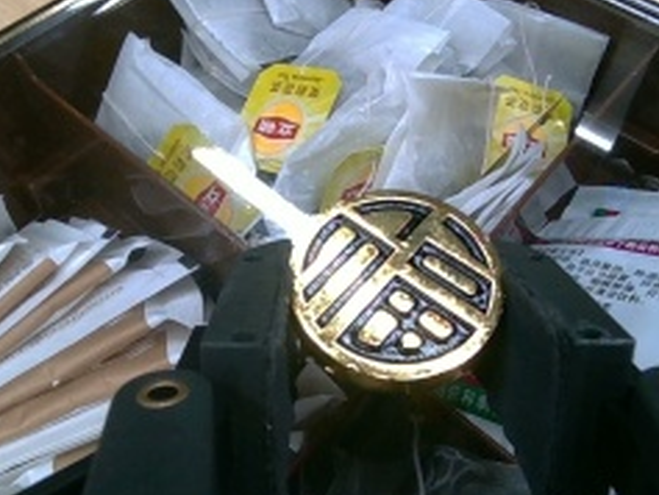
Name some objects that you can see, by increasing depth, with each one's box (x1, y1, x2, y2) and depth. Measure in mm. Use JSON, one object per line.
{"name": "white tea bag", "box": [373, 72, 492, 197], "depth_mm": 152}
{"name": "white tea bag", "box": [97, 33, 253, 164], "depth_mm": 162}
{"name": "white tea bag", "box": [295, 8, 450, 95], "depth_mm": 166}

